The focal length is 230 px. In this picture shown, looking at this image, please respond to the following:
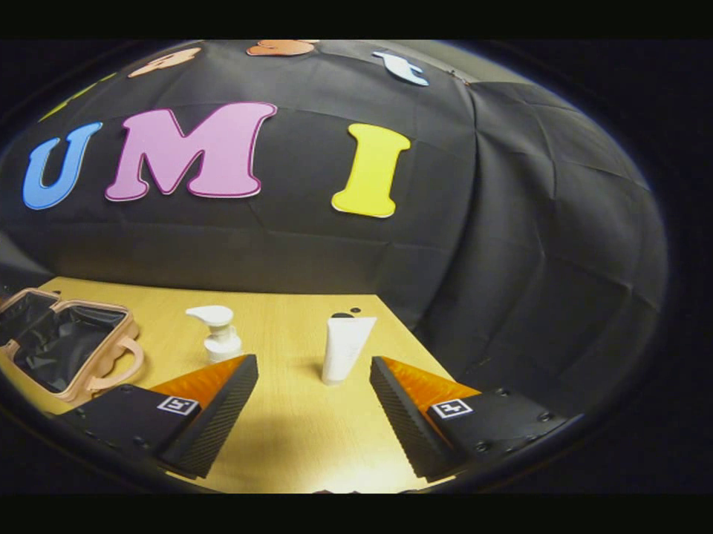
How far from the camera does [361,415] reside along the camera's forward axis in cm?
24.9

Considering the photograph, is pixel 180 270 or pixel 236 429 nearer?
pixel 236 429

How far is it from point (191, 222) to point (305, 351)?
0.384m

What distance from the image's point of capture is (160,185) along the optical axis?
29.1 cm

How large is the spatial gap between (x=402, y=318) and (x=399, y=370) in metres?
0.666

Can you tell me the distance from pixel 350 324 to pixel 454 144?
0.633 m

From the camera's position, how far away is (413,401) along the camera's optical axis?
84mm

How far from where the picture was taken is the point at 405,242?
0.597 m

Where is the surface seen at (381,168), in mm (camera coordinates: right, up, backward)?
(69, 257, -468)

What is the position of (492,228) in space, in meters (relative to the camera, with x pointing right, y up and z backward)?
(0.455, 0.150, -0.611)

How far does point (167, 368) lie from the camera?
0.690 ft

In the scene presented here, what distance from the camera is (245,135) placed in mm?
322

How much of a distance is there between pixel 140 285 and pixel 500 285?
1075mm

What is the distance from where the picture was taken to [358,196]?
19.11 inches

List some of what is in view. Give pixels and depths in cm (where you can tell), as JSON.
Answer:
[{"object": "pump bottle", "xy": [218, 332], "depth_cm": 20.6}, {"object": "white tube", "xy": [345, 347], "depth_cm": 28.1}, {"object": "suitcase", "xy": [59, 345]}]

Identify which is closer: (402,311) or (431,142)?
(431,142)

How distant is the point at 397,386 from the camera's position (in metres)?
0.102

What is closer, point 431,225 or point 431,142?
point 431,142
